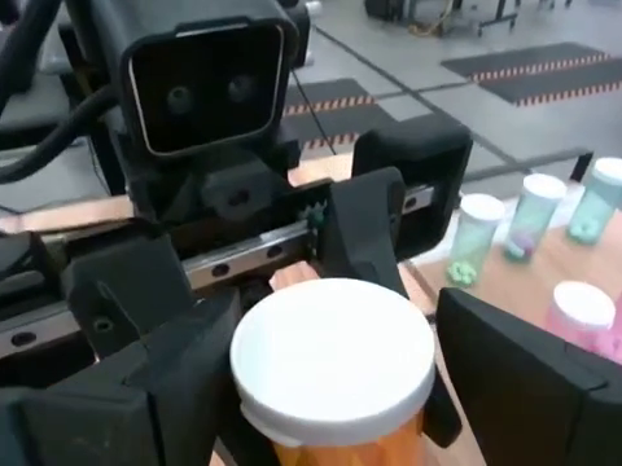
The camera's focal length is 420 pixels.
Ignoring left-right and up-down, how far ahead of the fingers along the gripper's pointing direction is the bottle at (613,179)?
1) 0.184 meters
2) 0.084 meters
1) 0.184 meters
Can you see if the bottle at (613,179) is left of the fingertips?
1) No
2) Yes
1) No
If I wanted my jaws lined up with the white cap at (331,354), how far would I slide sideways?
0.004 meters to the left.
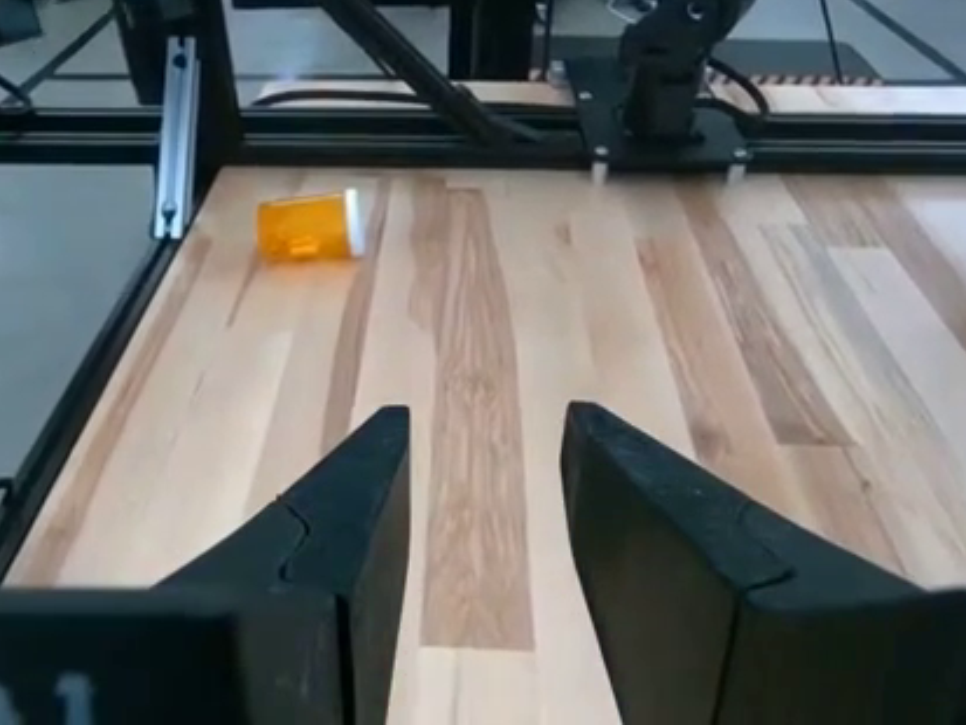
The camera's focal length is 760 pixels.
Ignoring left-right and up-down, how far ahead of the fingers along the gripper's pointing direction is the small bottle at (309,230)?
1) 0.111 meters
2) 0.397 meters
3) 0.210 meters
2) 0.397 meters
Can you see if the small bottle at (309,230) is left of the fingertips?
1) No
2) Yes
2) Yes
